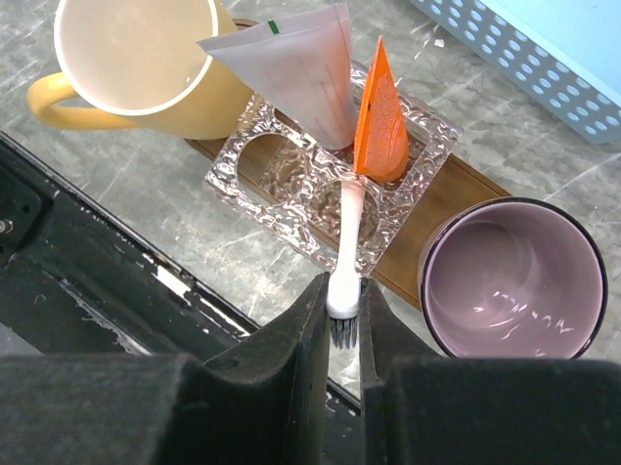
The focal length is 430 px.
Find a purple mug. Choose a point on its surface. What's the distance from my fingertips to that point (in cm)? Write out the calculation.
Where the fingertips would meet: at (345, 285), depth ~ 14.9 cm
Purple mug: at (510, 266), depth ~ 28.6 cm
Ahead = object depth - fingertip depth = 28.6 - 14.9 = 13.7 cm
Right of the fingertips ~ 10.7 cm
Down from the fingertips ~ 0.4 cm
Distance = sqrt(ahead**2 + right**2 + down**2) = sqrt(13.7**2 + 10.7**2 + 0.4**2) = 17.4 cm
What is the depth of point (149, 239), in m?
0.34
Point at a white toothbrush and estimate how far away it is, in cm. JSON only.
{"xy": [343, 282], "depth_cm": 13.2}
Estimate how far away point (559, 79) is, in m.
0.25
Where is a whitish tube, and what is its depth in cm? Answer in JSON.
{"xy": [286, 56], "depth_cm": 14.7}
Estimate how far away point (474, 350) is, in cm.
22.3
